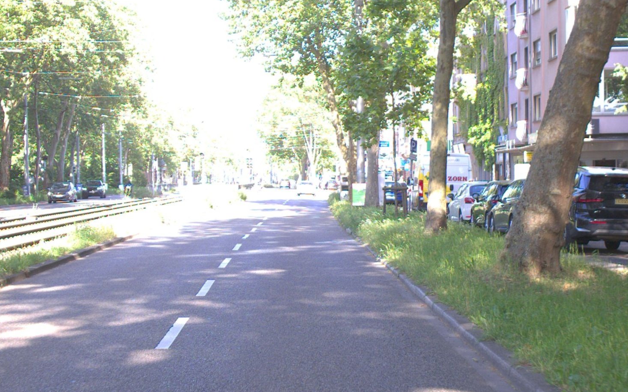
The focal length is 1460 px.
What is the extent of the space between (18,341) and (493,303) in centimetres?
502

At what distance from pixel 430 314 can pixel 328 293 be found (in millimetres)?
2749

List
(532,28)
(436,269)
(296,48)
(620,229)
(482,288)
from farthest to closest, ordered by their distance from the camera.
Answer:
(532,28) > (296,48) > (620,229) > (436,269) > (482,288)

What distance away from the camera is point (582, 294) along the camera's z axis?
52.5 ft

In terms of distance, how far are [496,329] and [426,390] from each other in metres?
3.18

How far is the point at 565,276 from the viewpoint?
735 inches

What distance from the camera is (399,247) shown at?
87.7 ft

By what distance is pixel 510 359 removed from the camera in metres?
11.8

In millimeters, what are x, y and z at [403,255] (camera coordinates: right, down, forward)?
(1560, 1037, 25409)

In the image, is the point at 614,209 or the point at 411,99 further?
the point at 411,99

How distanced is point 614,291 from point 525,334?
445 cm

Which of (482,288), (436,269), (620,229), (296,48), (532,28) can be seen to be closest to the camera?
(482,288)

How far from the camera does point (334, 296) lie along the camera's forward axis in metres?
18.8

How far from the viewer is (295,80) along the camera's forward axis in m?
76.6

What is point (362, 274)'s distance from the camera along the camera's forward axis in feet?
76.0

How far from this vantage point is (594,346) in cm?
1118

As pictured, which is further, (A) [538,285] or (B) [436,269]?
(B) [436,269]

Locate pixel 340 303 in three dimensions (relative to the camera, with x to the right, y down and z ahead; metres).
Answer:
(0.32, 1.30, 17.83)

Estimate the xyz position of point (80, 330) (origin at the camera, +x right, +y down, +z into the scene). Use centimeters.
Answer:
(-231, 132, 1450)

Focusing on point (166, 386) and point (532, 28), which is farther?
point (532, 28)

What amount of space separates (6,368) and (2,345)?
5.15ft

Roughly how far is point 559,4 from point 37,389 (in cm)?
6479

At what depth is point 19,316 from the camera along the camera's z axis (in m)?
15.8
